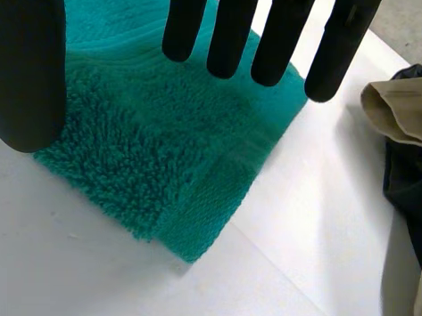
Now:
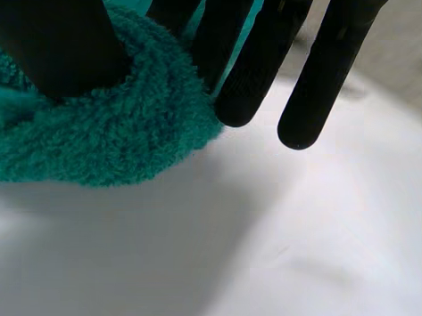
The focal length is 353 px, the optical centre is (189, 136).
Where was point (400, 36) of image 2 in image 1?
out of view
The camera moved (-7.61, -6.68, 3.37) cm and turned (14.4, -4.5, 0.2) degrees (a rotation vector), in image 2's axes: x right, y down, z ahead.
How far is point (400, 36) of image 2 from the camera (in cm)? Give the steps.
In image 1: out of view, so can't triangulate
Depth ≈ 53.1 cm
